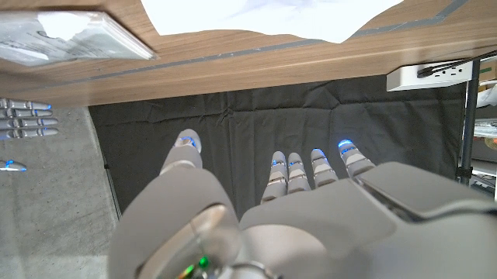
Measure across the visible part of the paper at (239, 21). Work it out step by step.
Actual span ≈ 27.8 cm
Endpoints: (151, 21), (367, 21)
Apparent span = 367 - 151 = 216 px
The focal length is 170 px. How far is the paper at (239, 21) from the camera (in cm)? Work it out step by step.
Distance = focal length · actual span / apparent span = 170 · 27.8 / 216 = 21.9 cm
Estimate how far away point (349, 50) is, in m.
0.331
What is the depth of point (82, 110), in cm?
90.5
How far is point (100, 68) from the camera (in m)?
0.367
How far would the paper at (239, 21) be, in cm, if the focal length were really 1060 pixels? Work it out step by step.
Distance = focal length · actual span / apparent span = 1060 · 27.8 / 216 = 136.4 cm
